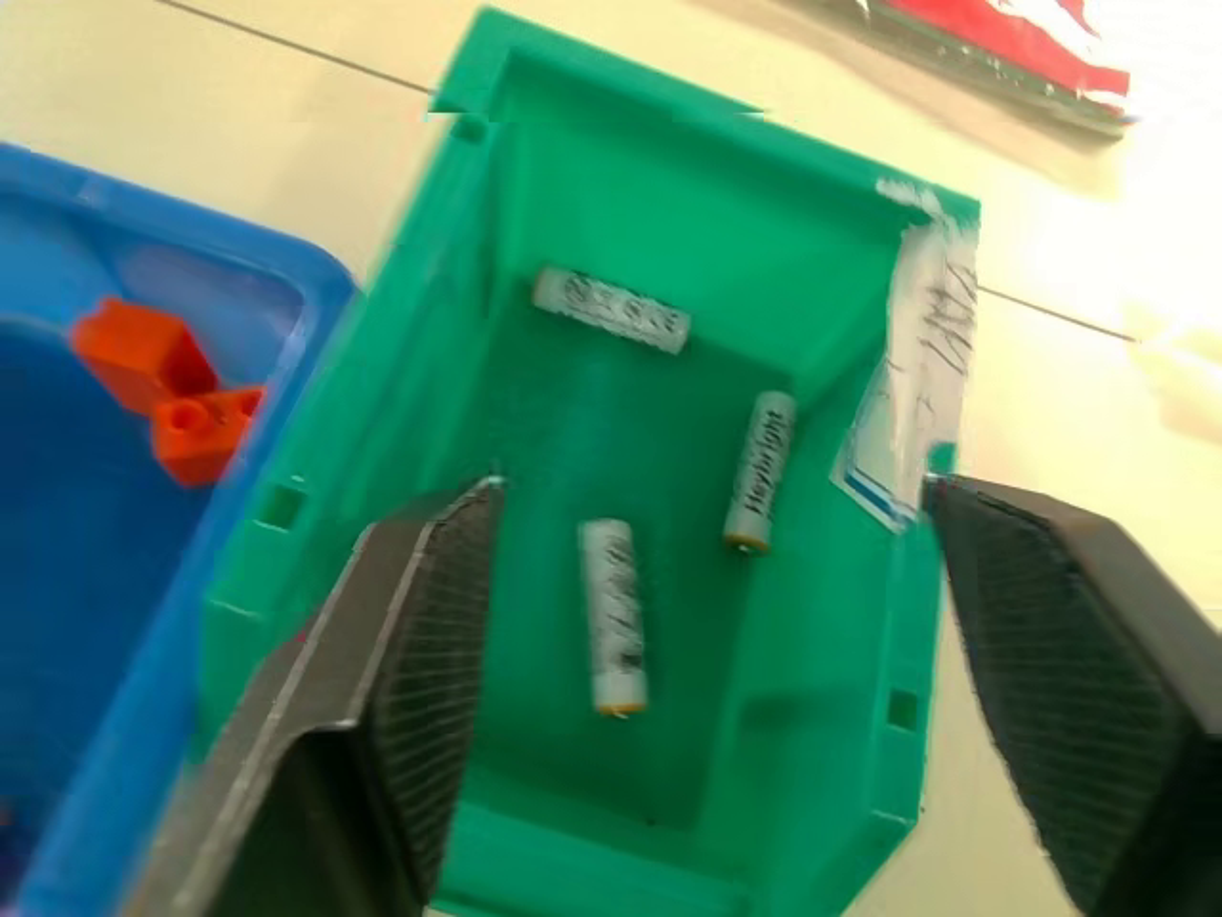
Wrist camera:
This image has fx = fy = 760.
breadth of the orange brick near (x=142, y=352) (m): 0.028
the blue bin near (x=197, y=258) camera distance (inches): 6.8
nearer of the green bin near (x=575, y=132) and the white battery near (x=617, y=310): green bin
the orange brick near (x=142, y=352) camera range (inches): 7.1
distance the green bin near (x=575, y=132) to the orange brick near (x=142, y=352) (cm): 12.0
